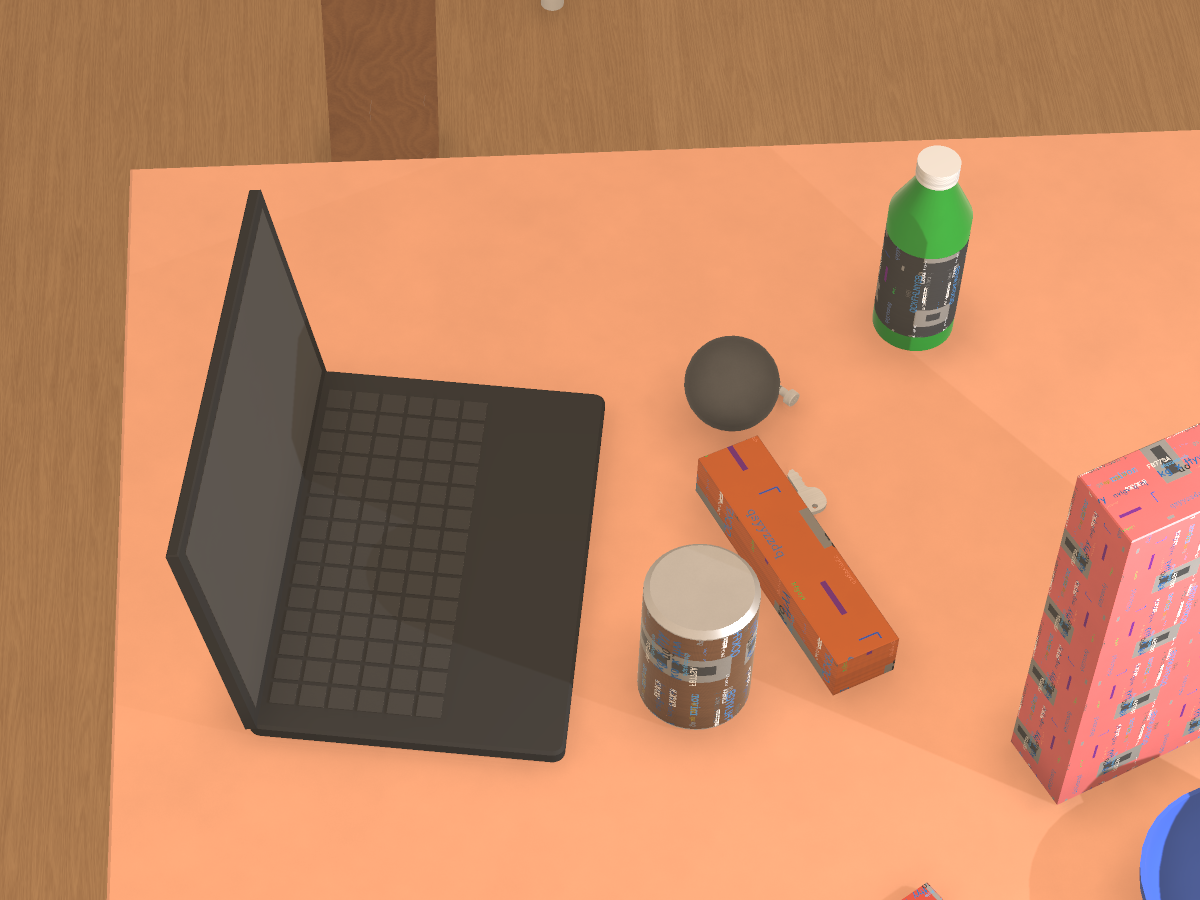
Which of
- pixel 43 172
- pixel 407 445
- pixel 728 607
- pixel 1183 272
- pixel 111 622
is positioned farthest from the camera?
pixel 43 172

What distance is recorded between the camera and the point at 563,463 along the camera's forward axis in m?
2.000

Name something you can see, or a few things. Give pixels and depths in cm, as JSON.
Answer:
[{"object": "laptop", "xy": [381, 537], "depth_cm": 195.6}, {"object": "box", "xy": [796, 565], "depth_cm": 192.0}]

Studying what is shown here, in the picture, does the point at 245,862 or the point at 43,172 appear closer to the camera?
the point at 245,862

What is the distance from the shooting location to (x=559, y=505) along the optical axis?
77.86 inches

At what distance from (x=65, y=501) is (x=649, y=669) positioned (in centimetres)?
132.5

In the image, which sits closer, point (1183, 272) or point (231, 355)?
point (231, 355)

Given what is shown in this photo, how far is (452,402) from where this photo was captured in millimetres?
2030

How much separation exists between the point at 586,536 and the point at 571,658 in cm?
10.0

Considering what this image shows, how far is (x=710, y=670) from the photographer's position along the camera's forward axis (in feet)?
5.986

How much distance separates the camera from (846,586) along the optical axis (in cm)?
191.0

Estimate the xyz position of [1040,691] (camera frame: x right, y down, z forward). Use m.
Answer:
(0.275, 0.151, 1.813)

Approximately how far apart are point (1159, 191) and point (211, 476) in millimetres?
804

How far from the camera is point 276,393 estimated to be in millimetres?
1926

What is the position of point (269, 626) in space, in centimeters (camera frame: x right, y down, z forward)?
(-21.5, 11.5, 189.4)

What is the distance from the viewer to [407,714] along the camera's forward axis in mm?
1868

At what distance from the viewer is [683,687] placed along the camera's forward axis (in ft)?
6.041

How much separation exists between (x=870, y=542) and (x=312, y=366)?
0.403 m
